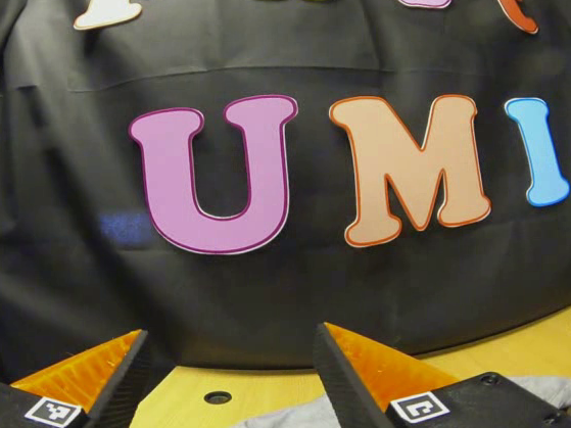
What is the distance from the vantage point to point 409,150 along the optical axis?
60.3 cm

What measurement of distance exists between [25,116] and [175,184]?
0.412m

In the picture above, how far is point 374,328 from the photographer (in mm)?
639

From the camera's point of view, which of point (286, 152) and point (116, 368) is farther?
point (286, 152)

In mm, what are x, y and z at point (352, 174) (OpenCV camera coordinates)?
(128, -82, 600)

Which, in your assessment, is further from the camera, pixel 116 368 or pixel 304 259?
pixel 304 259

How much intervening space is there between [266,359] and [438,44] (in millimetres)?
883

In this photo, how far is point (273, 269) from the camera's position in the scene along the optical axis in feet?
1.978

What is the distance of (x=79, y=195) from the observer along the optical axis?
0.565 metres

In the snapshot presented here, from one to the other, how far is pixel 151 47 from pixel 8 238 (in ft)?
1.897

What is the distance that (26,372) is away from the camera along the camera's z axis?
0.491 m

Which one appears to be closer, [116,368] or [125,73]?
[116,368]

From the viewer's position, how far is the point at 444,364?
1.865ft

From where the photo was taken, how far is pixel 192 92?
0.588 meters

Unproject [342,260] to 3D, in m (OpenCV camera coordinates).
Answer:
(0.110, 0.101, 0.609)

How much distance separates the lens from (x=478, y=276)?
0.625m

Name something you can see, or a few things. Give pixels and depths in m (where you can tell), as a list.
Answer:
- black cloth wall [231,284]: 0.607 m
- wooden table [558,349]

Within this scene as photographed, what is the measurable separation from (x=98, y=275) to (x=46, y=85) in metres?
0.505
